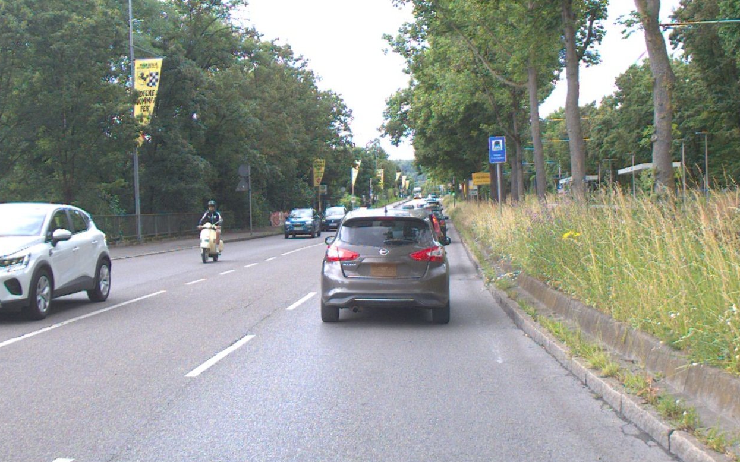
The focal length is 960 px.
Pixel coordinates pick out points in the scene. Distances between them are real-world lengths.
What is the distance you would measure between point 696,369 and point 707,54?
4755 cm

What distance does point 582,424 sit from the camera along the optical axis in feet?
23.0

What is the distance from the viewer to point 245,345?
10.8m

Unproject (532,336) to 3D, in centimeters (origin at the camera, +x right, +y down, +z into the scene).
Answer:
(196, 121, 1170)

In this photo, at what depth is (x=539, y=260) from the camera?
14304mm

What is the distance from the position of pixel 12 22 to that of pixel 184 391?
1176 inches

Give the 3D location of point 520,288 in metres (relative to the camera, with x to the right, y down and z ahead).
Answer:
(2.53, 0.91, 16.24)

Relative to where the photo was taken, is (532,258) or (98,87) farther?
(98,87)

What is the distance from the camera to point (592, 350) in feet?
30.2

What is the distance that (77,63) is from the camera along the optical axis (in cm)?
3618

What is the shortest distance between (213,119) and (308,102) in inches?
1061

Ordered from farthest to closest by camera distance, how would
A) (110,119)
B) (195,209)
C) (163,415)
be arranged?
(195,209) → (110,119) → (163,415)

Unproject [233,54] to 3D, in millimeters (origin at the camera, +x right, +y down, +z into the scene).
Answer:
(-8999, -11042, 62638)

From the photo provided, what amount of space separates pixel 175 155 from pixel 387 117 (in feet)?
66.9

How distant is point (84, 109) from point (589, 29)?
2144 cm

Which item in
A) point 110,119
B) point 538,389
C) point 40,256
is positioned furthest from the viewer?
point 110,119

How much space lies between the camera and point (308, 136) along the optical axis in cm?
7338

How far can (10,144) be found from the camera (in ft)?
116

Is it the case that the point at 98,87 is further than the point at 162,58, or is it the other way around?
the point at 162,58

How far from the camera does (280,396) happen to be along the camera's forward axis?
26.0 feet

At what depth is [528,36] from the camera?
2533 cm

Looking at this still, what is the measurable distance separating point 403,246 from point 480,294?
493 centimetres
